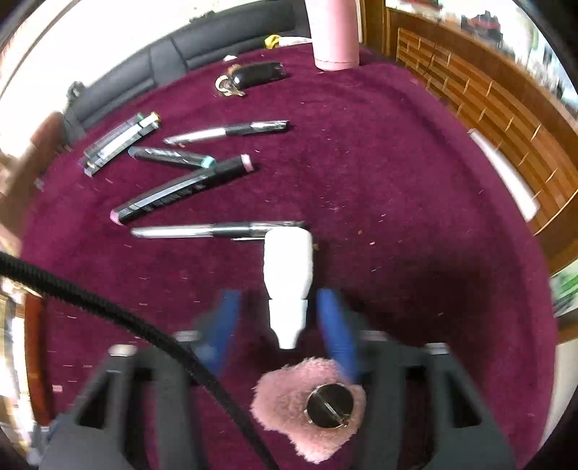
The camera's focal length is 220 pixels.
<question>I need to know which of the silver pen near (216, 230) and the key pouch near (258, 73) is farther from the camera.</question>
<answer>the key pouch</answer>
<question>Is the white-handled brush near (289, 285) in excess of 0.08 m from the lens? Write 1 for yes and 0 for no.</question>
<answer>1</answer>
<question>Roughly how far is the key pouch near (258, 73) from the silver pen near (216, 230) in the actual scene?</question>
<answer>~0.24 m</answer>
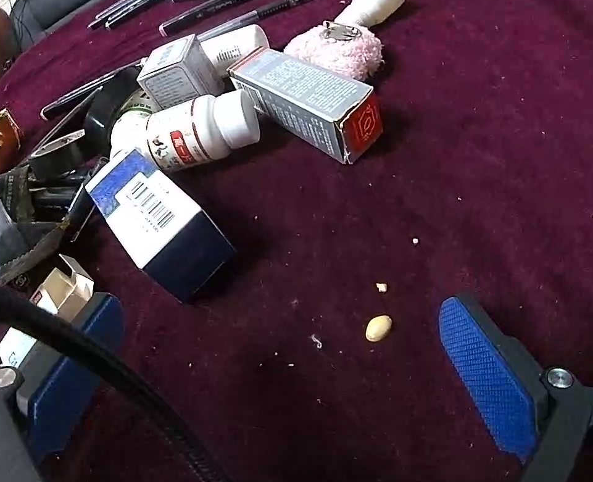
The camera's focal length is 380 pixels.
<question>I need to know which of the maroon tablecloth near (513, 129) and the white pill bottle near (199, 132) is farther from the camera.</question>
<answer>the white pill bottle</answer>
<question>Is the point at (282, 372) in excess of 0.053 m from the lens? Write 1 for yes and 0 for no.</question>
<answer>1</answer>
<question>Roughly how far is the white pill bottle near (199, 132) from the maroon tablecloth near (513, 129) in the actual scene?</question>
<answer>~0.15 m</answer>
